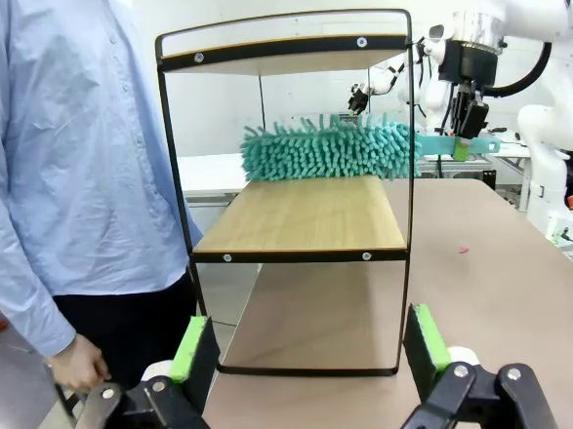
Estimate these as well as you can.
> Estimate how far from the lens the point at [321, 385] is. Answer in a sentence.
Its depth is about 351 mm.
> Camera distance of the teal fluffy duster at pixel [329, 149]? Tell me briefly.
502 mm, roughly.
> Between the light blue shirt at pixel [58, 149] and the teal fluffy duster at pixel [329, 149], how far is it? Answer in a sentence.
It's about 375 mm.
> Which is further off, the light blue shirt at pixel [58, 149] or the point at [96, 412]? Answer in a sentence.
That's the light blue shirt at pixel [58, 149].
